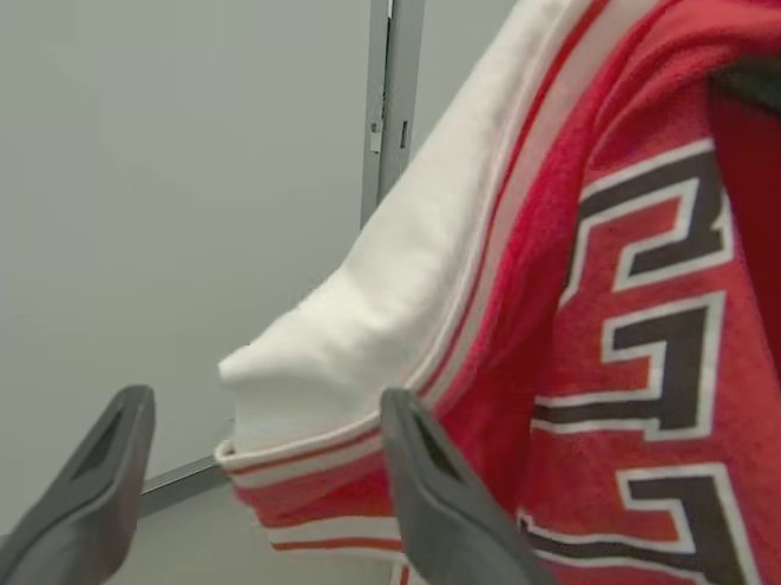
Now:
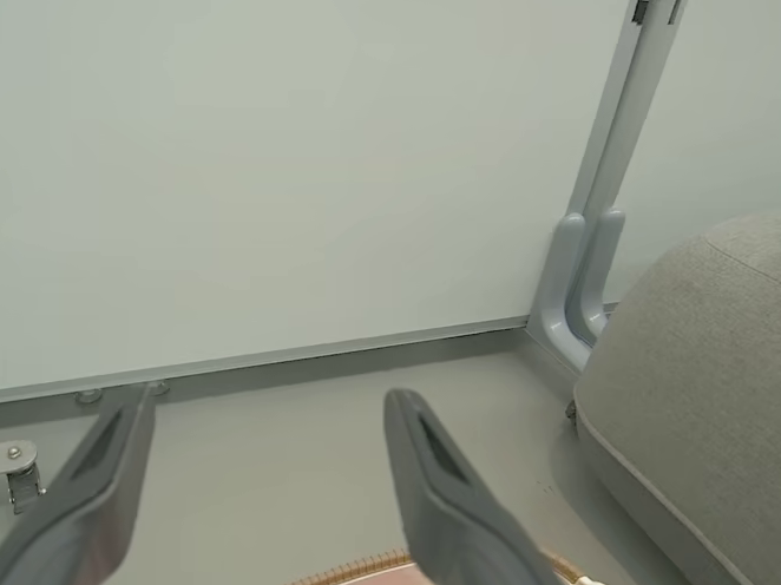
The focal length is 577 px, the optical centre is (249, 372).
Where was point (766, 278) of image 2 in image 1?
hidden
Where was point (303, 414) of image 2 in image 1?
[152, 551]
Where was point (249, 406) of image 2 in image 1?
hidden
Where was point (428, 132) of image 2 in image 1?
[213, 269]
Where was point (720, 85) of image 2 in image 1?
hidden
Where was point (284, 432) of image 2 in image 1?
[135, 576]
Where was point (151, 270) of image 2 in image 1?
out of view
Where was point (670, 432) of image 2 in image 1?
hidden
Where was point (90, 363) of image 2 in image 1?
out of view
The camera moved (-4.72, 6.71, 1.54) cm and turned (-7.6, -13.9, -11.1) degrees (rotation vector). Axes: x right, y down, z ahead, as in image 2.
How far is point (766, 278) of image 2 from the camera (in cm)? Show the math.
In image 1: hidden, so can't triangulate
Estimated depth ≈ 44.5 cm
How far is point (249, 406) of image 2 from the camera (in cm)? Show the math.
In image 1: hidden, so can't triangulate
Estimated depth ≈ 81.1 cm
